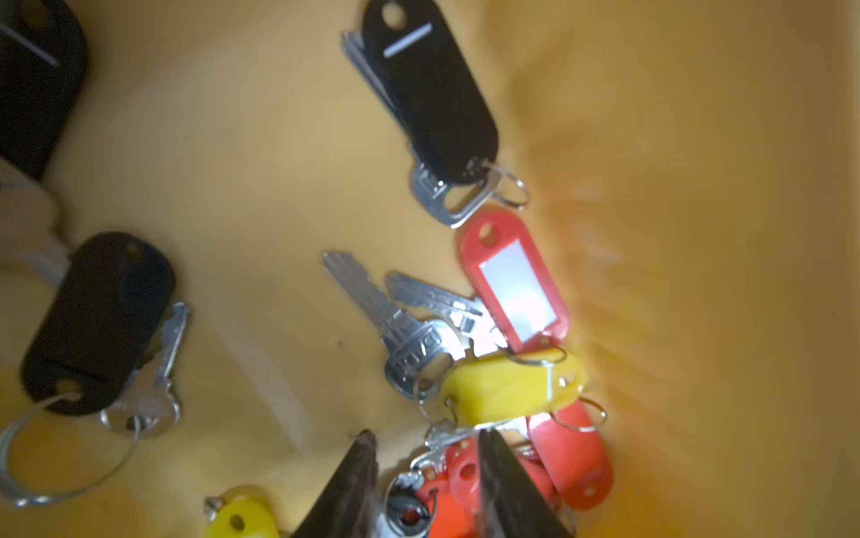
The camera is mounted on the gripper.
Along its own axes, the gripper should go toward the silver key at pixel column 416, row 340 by 3 mm left and 26 mm up.
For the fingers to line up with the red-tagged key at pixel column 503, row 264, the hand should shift 23 mm right.
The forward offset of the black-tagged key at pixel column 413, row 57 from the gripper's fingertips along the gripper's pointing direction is 29 mm.
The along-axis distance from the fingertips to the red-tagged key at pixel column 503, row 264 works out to 19 mm.
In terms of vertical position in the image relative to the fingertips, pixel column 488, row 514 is further down.
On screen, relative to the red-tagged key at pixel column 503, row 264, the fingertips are lower.
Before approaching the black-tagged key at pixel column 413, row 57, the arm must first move 4 mm left and 99 mm up.
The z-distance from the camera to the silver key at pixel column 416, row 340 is 96 mm.
